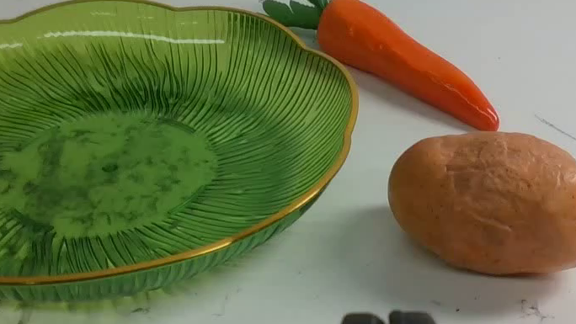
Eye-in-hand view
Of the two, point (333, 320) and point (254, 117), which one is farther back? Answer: Point (254, 117)
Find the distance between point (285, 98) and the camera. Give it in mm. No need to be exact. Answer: Approximately 433 millimetres
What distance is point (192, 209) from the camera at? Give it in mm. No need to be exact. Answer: Approximately 376 millimetres
